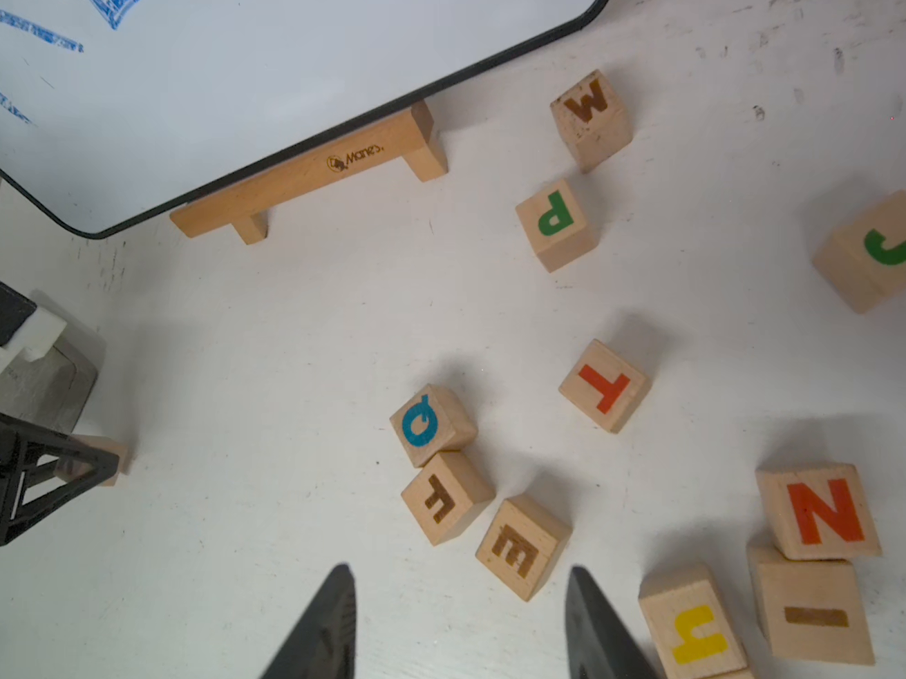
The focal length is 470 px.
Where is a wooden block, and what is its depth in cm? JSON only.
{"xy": [895, 245], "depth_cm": 17.6}
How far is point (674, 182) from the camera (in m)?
0.244
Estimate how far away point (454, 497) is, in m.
0.225
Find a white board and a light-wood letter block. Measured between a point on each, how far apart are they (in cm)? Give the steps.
White board: at (135, 58), depth ~ 25.6 cm
Light-wood letter block: at (683, 610), depth ~ 17.9 cm
Gap across the image ~ 35.8 cm
Depth gap = 25.6 - 17.9 = 7.7 cm
Distance = sqrt(gap across the image**2 + depth gap**2) = sqrt(35.8**2 + 7.7**2) = 36.6 cm
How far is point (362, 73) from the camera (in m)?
0.254
